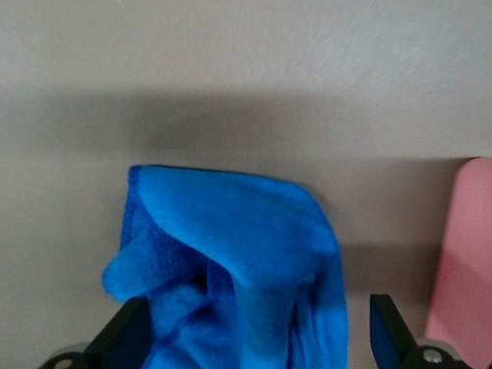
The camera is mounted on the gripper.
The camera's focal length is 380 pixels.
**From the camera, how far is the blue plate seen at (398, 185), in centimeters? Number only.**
not visible

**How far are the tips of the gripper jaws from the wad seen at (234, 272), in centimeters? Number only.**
1.8

